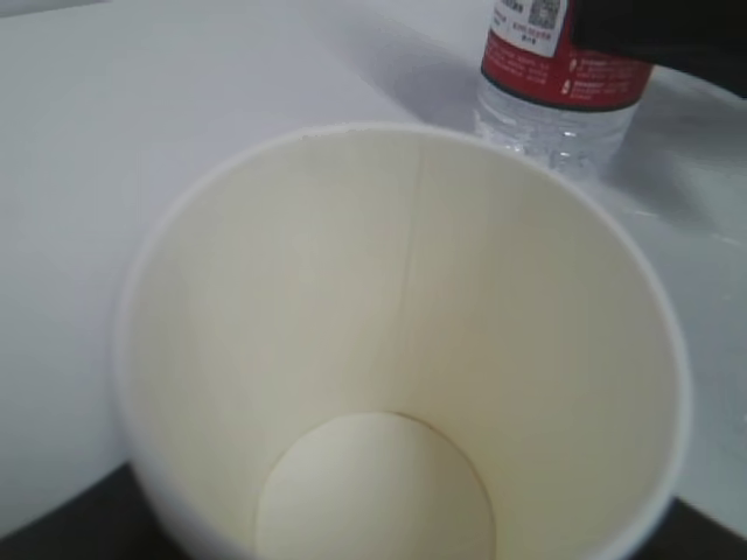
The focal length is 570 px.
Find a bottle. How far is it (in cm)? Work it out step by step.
Location: (556, 102)
Endpoints: (486, 52), (633, 114)
Apparent size = sqrt((633 - 486)^2 + (114 - 52)^2) = 160 px
Real size: about 6.6 cm
Depth = focal length * real size / apparent size = 570 * 6.6 / 160 = 23.5 cm
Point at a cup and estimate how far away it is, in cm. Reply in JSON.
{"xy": [398, 349], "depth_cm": 14.1}
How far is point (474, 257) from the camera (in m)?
0.120
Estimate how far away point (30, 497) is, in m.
0.128
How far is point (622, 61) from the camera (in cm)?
21.3
